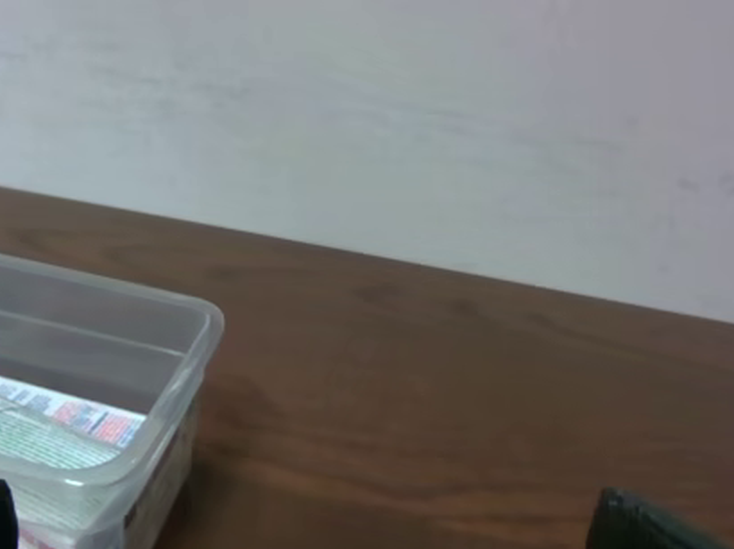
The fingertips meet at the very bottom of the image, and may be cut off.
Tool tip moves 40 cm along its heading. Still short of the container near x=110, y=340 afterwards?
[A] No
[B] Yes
[A] No

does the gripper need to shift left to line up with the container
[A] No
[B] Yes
[B] Yes

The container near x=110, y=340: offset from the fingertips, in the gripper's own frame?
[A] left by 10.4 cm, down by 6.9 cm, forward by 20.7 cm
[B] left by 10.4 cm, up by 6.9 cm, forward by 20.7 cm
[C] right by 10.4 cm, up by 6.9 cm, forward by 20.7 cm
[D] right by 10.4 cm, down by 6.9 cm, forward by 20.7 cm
[A] left by 10.4 cm, down by 6.9 cm, forward by 20.7 cm

